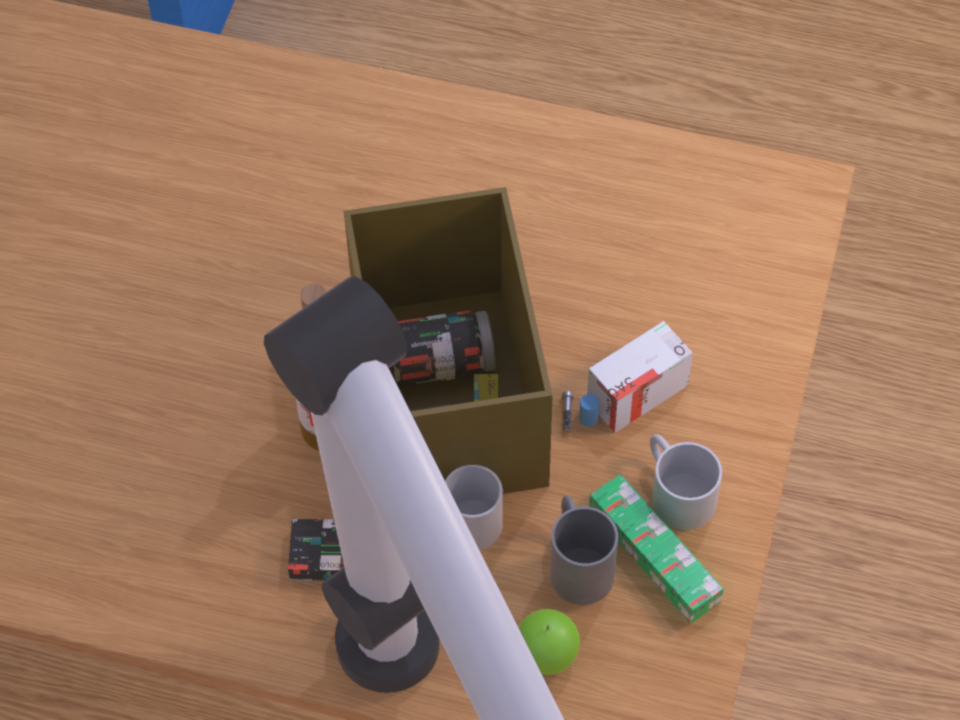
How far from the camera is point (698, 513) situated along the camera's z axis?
8.795ft

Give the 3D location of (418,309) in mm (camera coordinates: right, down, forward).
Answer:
(-79, -65, 2881)

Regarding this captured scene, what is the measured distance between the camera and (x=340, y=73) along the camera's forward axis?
3091 millimetres

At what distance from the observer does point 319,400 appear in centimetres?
208.0

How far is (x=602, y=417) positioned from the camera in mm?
2792

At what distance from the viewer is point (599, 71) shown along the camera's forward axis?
4.278 meters

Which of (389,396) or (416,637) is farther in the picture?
(416,637)

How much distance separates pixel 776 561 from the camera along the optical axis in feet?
12.221

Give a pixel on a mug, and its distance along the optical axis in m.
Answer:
(478,502), 2.731 m

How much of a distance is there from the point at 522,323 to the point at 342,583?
0.424 metres

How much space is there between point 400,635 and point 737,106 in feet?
6.417

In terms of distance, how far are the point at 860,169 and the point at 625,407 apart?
1555 mm

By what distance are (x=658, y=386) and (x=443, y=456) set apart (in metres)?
0.304

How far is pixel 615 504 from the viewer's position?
268.9 centimetres

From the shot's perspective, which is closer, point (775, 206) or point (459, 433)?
point (459, 433)

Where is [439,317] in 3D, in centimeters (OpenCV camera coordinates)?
(-5.1, -5.3, 278.5)

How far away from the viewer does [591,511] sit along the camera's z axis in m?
2.615

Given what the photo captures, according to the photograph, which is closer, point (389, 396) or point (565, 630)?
point (389, 396)
